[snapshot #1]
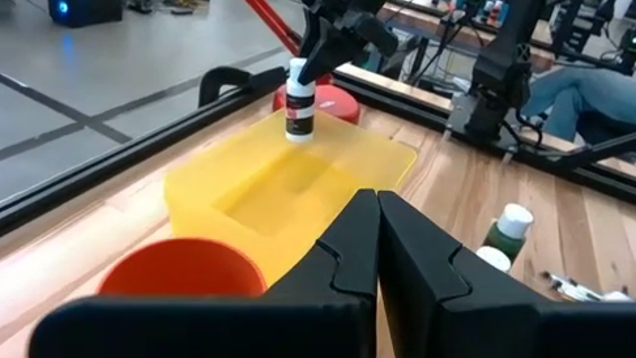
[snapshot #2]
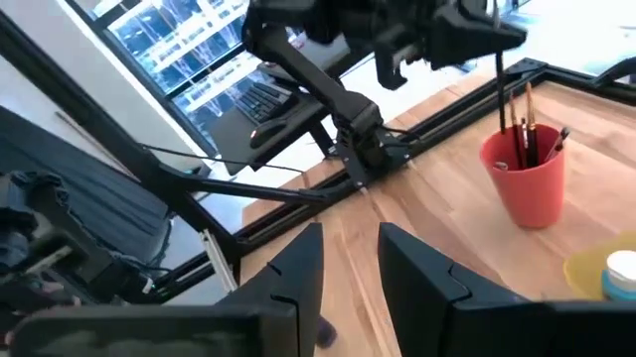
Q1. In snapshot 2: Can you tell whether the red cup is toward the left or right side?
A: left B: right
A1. B

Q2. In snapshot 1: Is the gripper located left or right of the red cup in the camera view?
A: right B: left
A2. A

